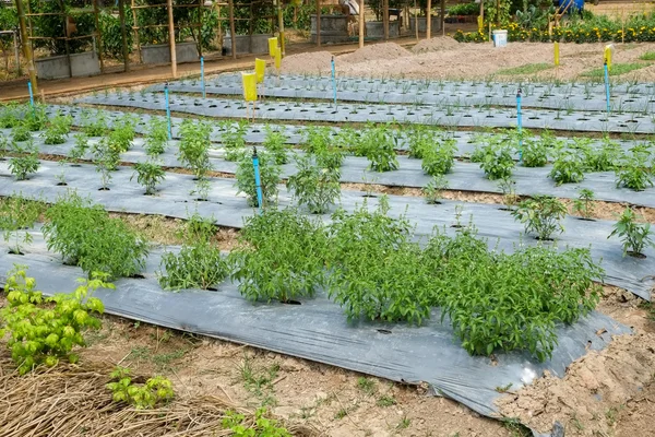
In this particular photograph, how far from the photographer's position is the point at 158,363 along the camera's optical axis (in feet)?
15.7

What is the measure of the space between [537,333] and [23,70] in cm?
1775

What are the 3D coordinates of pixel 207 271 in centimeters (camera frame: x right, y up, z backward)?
(-79, -35, -553)

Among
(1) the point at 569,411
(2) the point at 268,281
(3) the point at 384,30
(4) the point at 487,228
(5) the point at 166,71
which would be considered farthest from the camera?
(3) the point at 384,30

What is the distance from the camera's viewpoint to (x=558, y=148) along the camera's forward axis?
25.1 ft

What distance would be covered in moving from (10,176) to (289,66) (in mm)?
10305

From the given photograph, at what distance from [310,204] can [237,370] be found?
260cm

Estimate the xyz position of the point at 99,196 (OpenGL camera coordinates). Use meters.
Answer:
(-2.19, 0.22, -8.08)

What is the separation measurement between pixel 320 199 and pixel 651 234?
8.54 ft

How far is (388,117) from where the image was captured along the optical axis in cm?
1181

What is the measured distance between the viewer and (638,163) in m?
7.45

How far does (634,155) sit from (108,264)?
4563 millimetres

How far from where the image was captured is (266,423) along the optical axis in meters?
3.59

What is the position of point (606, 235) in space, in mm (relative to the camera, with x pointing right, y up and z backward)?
(2061, -125, -6195)

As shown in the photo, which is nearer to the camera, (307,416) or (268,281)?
(307,416)

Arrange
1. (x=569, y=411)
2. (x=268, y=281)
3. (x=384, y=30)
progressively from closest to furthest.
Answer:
(x=569, y=411) → (x=268, y=281) → (x=384, y=30)

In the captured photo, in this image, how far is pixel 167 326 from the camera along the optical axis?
511 centimetres

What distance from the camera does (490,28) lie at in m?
23.4

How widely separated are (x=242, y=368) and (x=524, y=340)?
1542 mm

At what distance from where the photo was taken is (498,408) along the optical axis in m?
4.03

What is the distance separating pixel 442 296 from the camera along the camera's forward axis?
15.0ft

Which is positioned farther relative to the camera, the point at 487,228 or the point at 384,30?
the point at 384,30

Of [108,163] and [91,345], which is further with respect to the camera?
[108,163]
